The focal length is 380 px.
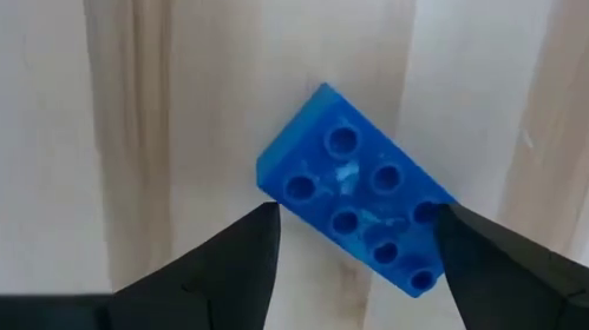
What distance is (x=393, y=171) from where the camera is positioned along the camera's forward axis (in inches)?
4.08

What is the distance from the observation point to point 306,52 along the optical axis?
0.346 ft

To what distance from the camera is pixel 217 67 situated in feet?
0.346

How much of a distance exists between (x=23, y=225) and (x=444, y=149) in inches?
5.09

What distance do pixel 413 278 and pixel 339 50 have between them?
7.1 cm

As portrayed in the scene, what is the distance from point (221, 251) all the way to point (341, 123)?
0.044 m

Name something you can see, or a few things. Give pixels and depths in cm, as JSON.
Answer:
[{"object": "blue block", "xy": [358, 220], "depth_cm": 10.6}]

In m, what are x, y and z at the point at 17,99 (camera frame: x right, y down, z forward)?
(-0.073, -0.017, 0.105)

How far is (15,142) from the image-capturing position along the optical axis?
4.27 inches

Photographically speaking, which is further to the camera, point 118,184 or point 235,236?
point 118,184

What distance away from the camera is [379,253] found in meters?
0.111

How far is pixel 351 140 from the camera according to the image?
0.327ft

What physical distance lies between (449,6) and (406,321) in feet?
0.365

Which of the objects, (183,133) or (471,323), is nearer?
(471,323)

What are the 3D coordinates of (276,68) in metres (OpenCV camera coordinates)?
(-0.005, -0.027, 0.106)

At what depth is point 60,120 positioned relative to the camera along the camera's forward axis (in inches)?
4.23

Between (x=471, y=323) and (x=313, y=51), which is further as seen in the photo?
(x=313, y=51)

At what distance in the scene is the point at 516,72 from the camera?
11.2cm
